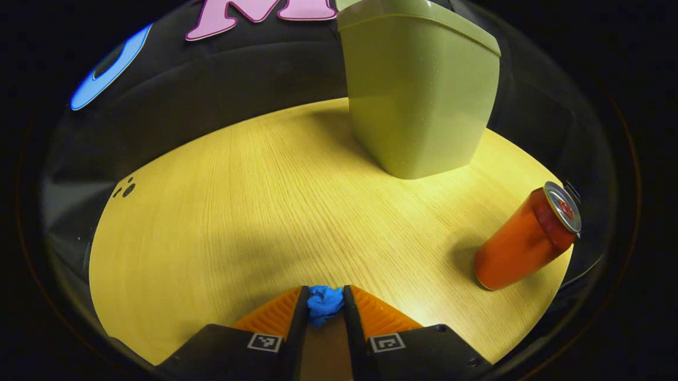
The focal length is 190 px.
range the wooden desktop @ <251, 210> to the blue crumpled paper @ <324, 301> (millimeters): 145
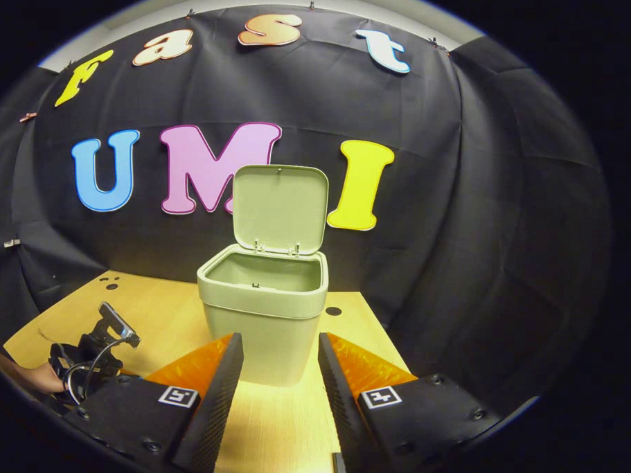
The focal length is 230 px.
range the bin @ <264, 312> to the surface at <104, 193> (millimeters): 689
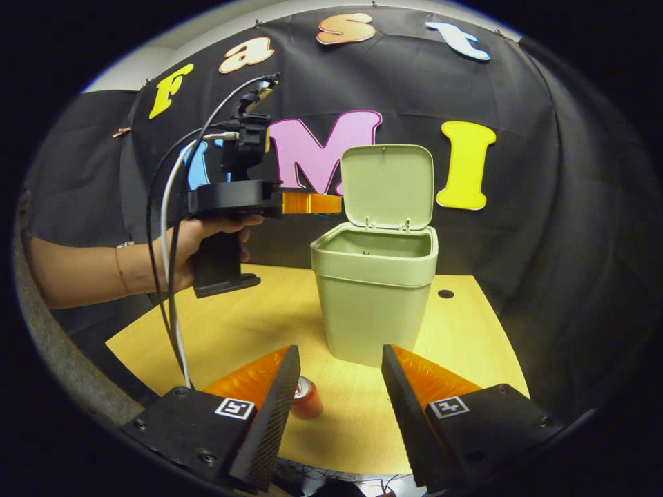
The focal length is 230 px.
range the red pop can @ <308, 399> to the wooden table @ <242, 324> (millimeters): 374
